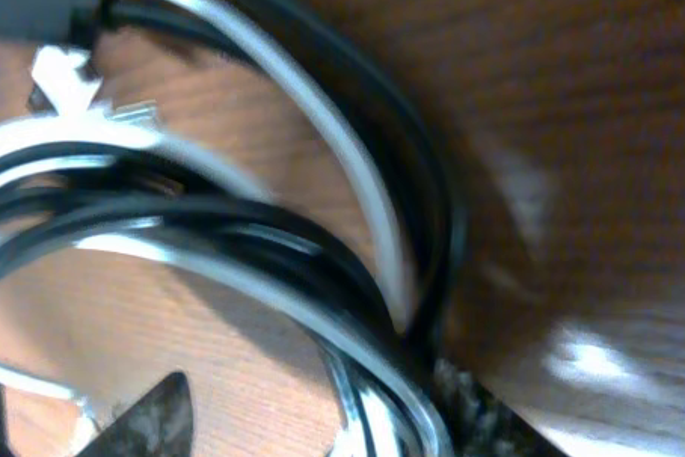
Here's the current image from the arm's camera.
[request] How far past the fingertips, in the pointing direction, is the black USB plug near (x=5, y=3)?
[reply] approx. 1.1 inches
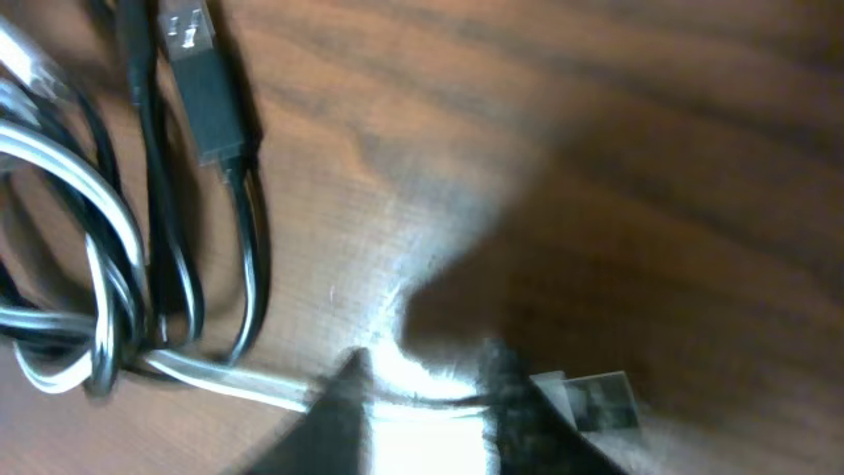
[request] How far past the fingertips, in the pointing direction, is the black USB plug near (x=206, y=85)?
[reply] approx. 1.7 inches
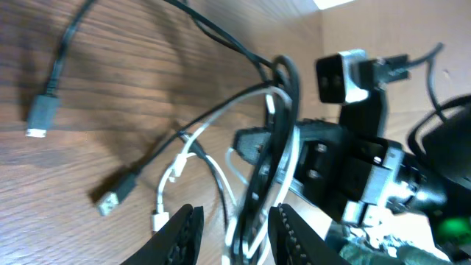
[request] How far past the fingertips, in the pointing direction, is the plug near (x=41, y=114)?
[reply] approx. 2.3 inches
